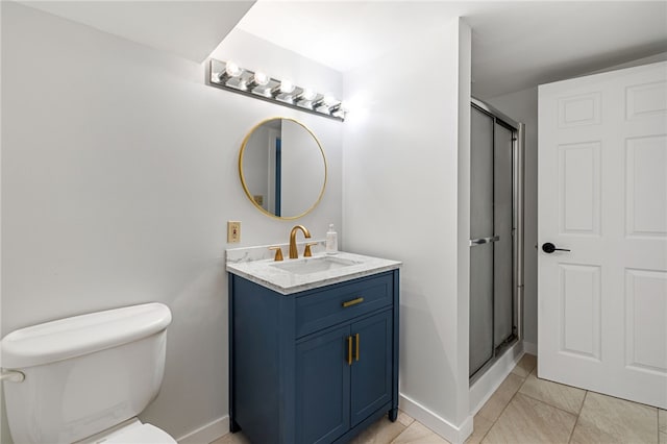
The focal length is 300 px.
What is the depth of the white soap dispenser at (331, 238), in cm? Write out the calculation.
Opposite edges: (331, 223), (331, 253)
Real size: about 19.8 cm
Apparent size = 253 - 223 = 30 px
Depth = focal length * real size / apparent size = 300 * 19.8 / 30 = 198.0 cm
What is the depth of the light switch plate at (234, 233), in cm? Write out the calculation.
Opposite edges: (233, 220), (233, 243)
Real size: about 12.7 cm
Apparent size = 243 - 220 = 23 px
Depth = focal length * real size / apparent size = 300 * 12.7 / 23 = 165.7 cm
